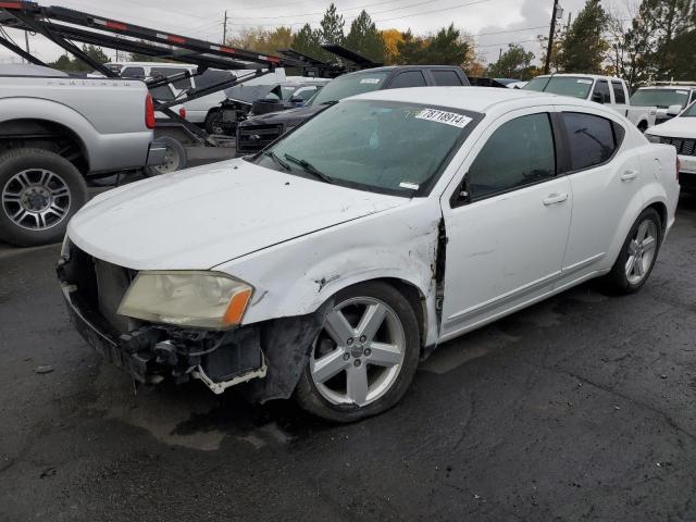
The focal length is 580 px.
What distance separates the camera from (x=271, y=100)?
1220cm

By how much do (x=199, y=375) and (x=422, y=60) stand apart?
50.3 m

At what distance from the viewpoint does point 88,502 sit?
2.34 meters

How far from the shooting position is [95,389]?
3145 millimetres

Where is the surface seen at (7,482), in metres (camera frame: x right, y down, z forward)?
(-1.42, 0.92, 2.44)

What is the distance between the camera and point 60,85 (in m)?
5.66

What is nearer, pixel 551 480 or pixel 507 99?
pixel 551 480

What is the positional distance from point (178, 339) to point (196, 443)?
0.65 metres

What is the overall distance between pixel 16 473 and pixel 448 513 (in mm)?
1826

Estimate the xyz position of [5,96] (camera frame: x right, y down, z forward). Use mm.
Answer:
(-3147, -1516, 5383)

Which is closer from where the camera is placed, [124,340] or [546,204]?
[124,340]

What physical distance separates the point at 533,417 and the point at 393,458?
86cm

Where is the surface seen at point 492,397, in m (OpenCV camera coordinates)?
(0.80, 0.76, 3.25)

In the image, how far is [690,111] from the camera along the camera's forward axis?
987 centimetres

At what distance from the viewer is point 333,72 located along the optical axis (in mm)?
14938

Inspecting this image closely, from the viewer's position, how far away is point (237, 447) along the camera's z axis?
2703 mm

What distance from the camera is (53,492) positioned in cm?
239

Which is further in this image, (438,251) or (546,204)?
(546,204)

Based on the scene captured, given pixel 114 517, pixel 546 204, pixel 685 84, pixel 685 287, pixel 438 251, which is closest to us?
pixel 114 517

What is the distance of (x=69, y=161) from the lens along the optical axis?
5918 millimetres

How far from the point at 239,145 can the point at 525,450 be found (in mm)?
6900

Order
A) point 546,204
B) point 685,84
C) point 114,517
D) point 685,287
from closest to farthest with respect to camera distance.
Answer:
point 114,517
point 546,204
point 685,287
point 685,84

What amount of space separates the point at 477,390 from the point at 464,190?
113 cm
